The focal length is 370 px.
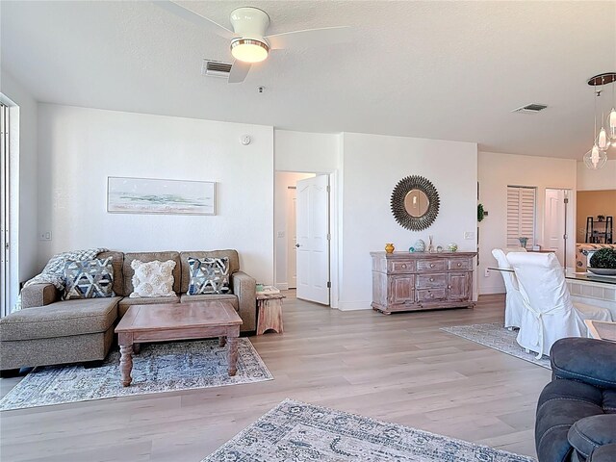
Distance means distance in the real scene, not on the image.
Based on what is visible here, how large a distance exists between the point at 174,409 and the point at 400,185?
4.71 meters

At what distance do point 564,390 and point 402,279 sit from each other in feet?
12.7

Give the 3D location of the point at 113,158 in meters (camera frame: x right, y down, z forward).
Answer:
(-2.49, -0.93, 4.79)

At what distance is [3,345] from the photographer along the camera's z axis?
3025mm

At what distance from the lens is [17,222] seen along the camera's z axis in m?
3.96

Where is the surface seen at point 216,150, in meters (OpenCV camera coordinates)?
(-1.28, -1.12, 5.21)

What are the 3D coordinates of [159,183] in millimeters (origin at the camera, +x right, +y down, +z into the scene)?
(-1965, -629, 4949)

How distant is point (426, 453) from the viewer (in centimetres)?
205

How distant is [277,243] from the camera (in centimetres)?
772

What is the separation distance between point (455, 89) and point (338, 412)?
131 inches

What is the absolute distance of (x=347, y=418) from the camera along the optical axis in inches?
96.0

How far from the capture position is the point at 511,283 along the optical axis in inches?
181

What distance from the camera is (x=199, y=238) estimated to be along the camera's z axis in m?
5.12

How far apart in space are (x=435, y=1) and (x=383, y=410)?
2719 millimetres

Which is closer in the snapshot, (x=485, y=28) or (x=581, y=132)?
(x=485, y=28)

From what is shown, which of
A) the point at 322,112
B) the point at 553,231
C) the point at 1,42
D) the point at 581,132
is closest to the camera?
the point at 1,42

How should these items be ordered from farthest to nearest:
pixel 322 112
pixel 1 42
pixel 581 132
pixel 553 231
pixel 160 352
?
pixel 553 231 > pixel 581 132 > pixel 322 112 > pixel 160 352 > pixel 1 42

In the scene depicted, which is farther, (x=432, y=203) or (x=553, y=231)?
(x=553, y=231)

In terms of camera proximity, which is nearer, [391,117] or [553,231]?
[391,117]

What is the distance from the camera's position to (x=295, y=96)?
13.8 feet

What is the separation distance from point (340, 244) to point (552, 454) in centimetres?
460

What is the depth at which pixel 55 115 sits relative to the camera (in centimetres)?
457

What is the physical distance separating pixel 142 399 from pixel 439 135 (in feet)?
17.6
